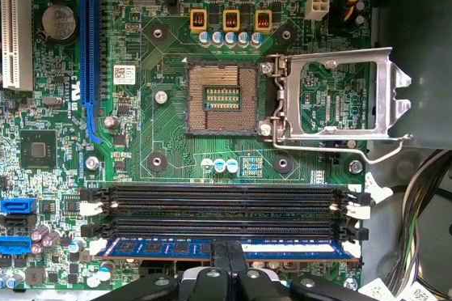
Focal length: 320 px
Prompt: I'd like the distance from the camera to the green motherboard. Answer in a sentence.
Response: I'd estimate 7.5 inches.

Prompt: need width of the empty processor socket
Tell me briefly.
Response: Best guess: 1.6 inches.

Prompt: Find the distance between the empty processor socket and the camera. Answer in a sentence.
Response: I'd estimate 7.4 inches.

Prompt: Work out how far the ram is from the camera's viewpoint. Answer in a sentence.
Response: The ram sits about 6.8 inches away.

